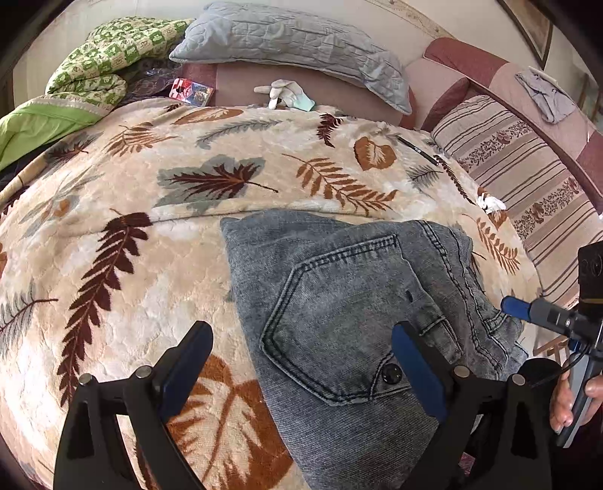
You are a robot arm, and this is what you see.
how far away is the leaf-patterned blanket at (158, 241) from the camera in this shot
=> Roughly 19.1 centimetres from the viewpoint.
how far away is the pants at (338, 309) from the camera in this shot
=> Roughly 15.3 centimetres from the viewpoint.
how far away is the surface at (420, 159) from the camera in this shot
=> Roughly 49.9 centimetres from the viewpoint.
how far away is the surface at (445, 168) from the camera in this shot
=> Roughly 52.6 centimetres from the viewpoint.
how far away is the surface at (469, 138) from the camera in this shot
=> Roughly 52.7 centimetres from the viewpoint.
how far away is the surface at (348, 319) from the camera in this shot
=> Roughly 15.0 centimetres from the viewpoint.
